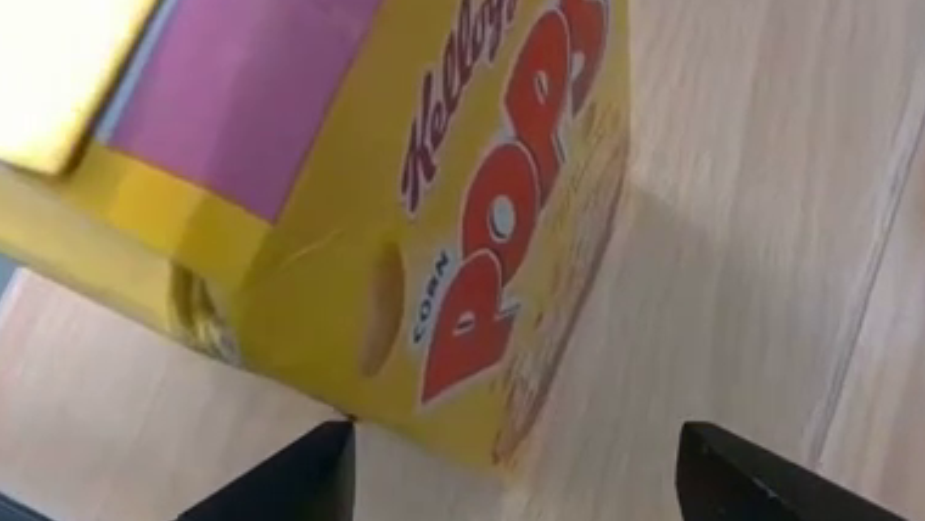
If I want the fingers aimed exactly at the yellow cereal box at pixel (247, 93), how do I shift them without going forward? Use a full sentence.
To face the yellow cereal box at pixel (247, 93) head-on, the hand should translate 1 in to the left and 2 in up.
